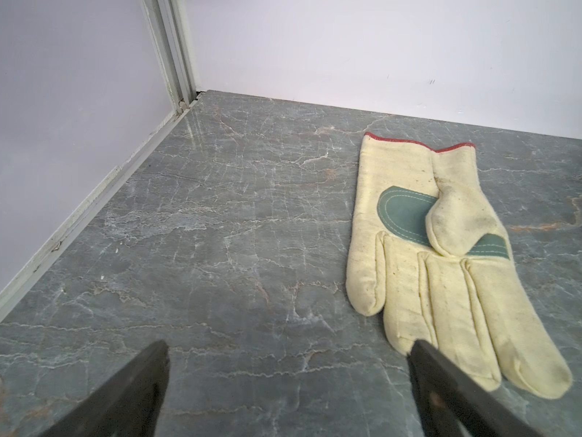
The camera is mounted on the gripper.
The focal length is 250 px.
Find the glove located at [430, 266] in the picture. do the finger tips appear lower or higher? lower
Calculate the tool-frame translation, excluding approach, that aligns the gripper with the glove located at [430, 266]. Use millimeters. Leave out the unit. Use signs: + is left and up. [-118, -36]
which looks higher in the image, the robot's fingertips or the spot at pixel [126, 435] the robot's fingertips
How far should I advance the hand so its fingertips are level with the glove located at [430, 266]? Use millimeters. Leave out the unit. 97
